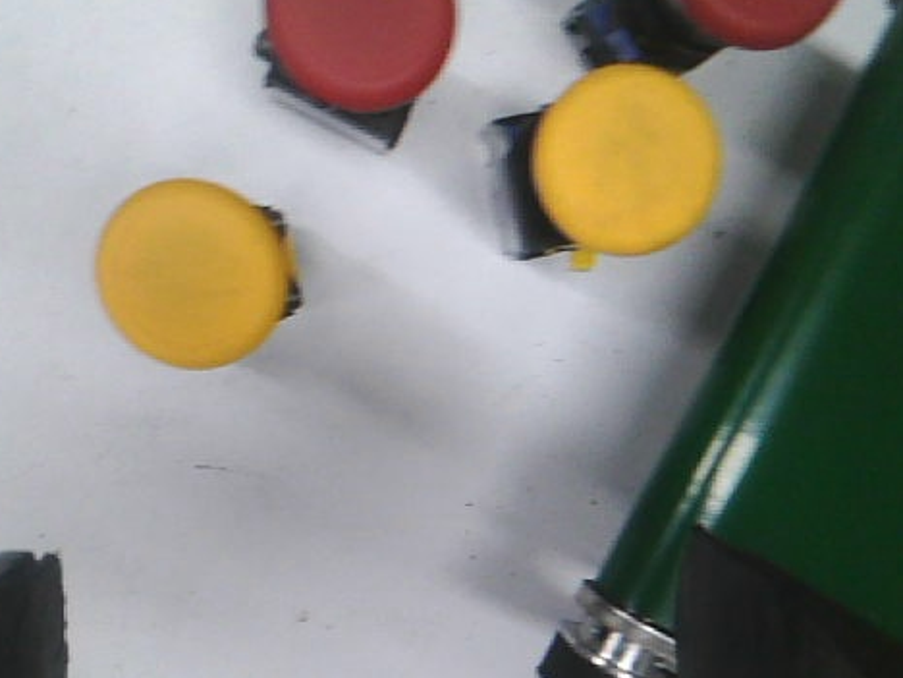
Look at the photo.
**What's the grasp width for the yellow button at column 193, row 263? Report lengths in millimeters. Leave out the unit.**
38

**Could you estimate how far the red button at column 361, row 41 is from the camera? Report lengths in millimeters. Leave out the unit.**
186

**If I'm looking through this camera, how far away is the yellow button at column 193, row 263? Report lengths in millimeters. Leave out the unit.**
188

